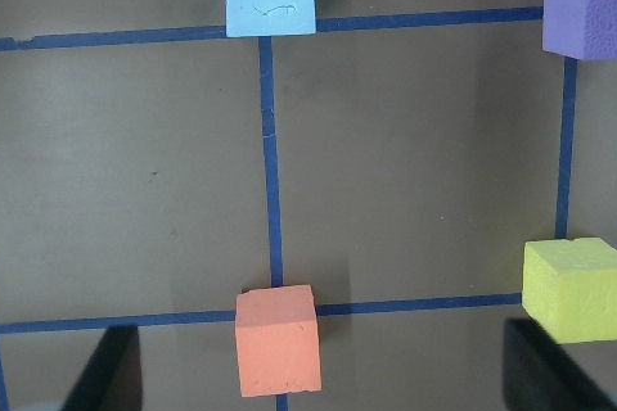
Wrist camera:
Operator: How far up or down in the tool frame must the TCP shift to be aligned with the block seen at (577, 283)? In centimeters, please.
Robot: down: 9.3 cm
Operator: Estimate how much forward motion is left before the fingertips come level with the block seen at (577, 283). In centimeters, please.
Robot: around 27.0 cm
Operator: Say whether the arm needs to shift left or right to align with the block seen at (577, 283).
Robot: right
